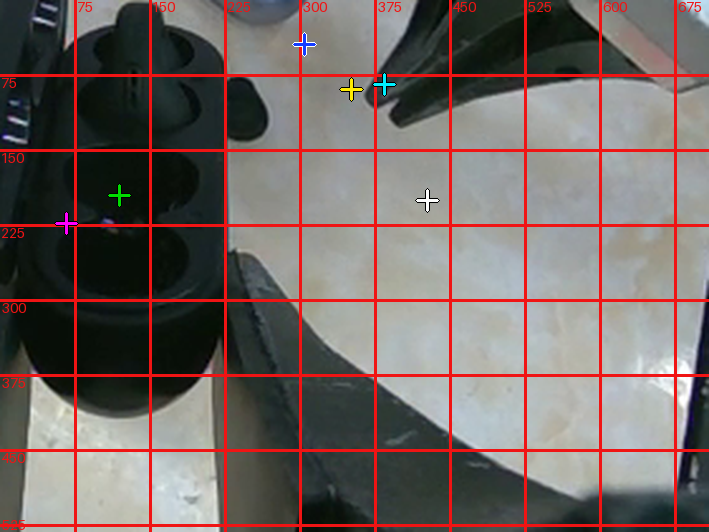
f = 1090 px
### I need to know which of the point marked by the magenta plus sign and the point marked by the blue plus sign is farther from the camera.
The point marked by the blue plus sign.

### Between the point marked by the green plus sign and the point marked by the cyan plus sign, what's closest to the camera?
The point marked by the green plus sign.

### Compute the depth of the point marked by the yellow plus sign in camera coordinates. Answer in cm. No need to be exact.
47 cm.

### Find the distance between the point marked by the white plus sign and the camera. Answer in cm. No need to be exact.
47 cm.

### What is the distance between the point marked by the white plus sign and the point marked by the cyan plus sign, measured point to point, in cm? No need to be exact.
8 cm.

